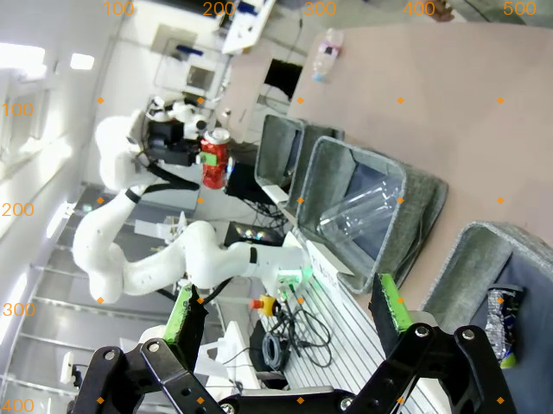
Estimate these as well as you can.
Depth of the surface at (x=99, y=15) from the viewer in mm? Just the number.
3410
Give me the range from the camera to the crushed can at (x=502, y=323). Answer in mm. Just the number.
287
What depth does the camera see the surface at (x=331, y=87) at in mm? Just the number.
838
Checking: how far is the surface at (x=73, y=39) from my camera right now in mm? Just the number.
2854
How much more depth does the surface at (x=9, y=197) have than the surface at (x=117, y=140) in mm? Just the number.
1595
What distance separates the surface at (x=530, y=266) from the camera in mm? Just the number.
306
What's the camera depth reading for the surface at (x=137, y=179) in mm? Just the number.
682
